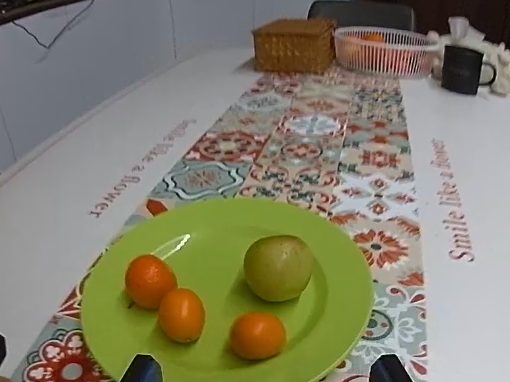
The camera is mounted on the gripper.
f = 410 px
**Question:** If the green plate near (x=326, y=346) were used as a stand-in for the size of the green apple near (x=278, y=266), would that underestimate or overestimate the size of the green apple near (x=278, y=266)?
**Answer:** overestimate

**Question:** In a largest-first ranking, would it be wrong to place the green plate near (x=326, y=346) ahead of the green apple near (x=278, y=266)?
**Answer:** no

